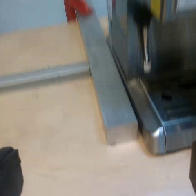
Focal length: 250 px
Looking through the camera, the long grey square aluminium bar near [106, 89] is about 0.44 meters away.
Comparing the steel-sided espresso machine near [167, 61] and the spot at [43, 52], the more distant object is the spot at [43, 52].
The camera's distance to the pale wooden table near [36, 122] comes out to 0.46 meters.
Depth-wise, of the spot at [43, 50] and the spot at [154, 109], the nearer is the spot at [154, 109].
Of the spot at [158, 79] and the spot at [43, 21], the one in front from the camera's view is the spot at [158, 79].
The estimated distance from the steel-sided espresso machine near [167, 61] to the pale wooden table near [36, 122] is 0.26 meters.
In the comparison between the spot at [173, 39] and the spot at [62, 111], the closer to the camera is the spot at [173, 39].
